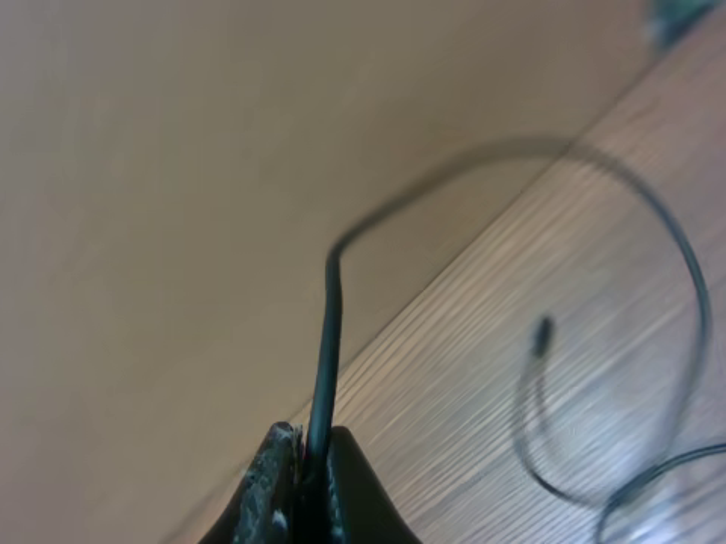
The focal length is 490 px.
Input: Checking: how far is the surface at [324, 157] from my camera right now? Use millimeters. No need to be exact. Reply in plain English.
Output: The surface at [324, 157] sits about 354 millimetres away.
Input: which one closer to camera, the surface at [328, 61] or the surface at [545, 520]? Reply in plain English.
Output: The surface at [328, 61].
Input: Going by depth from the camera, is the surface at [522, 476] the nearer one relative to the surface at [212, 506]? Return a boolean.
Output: true
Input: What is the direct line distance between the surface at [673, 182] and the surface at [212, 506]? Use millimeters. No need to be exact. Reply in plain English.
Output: They're about 578 millimetres apart.
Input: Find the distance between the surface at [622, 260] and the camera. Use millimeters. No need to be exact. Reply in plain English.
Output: Around 414 millimetres.
